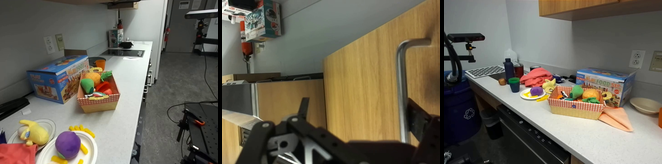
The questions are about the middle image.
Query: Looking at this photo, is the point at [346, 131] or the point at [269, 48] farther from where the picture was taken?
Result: The point at [269, 48].
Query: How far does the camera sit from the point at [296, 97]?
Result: 0.46m.
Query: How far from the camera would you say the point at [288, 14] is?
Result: 1.20m.
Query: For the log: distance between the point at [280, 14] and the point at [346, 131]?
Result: 1.09m.
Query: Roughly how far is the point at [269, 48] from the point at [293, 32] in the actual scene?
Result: 0.32m.
